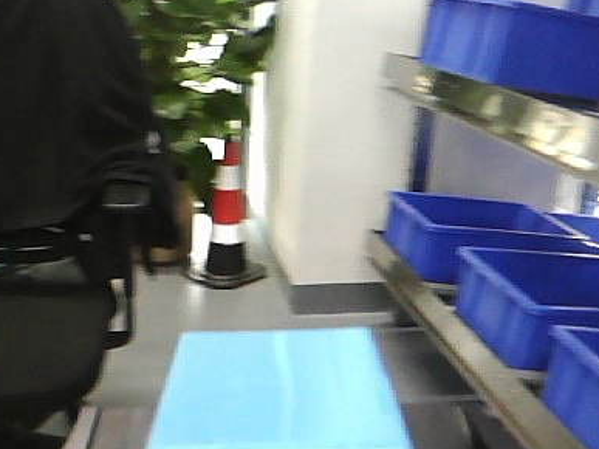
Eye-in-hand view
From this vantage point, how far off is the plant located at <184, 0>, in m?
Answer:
2.434
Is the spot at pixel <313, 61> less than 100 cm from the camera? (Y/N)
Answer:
N.
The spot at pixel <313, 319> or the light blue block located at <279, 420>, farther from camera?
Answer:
spot at pixel <313, 319>
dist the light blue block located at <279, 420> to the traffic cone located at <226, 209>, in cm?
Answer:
259.5
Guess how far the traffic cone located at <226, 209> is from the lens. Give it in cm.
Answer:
267.1
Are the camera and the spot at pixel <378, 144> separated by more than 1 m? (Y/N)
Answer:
Y.
